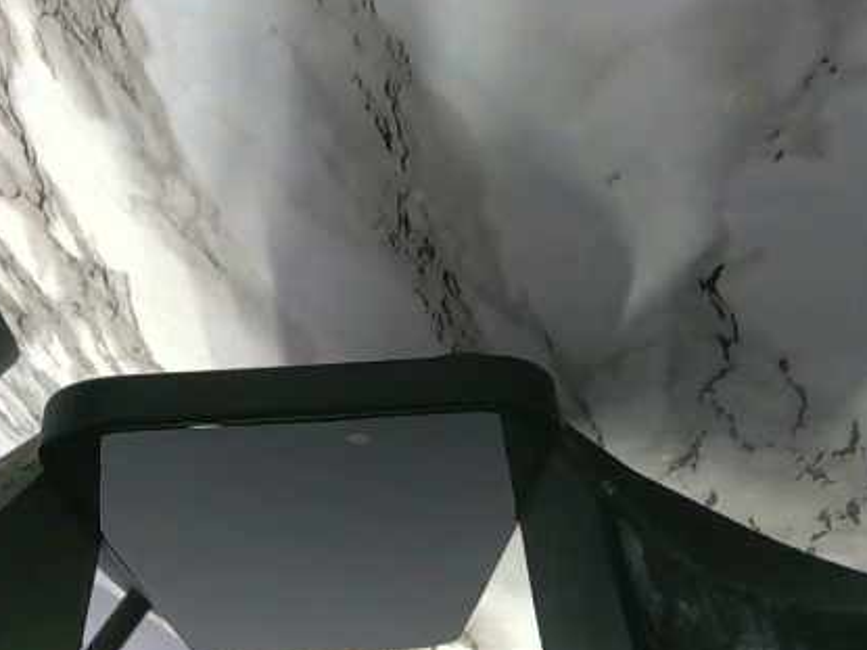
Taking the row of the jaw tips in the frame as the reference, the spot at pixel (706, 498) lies below it.
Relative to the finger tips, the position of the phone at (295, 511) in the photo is lower.
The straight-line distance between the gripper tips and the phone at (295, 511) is 18 millimeters.
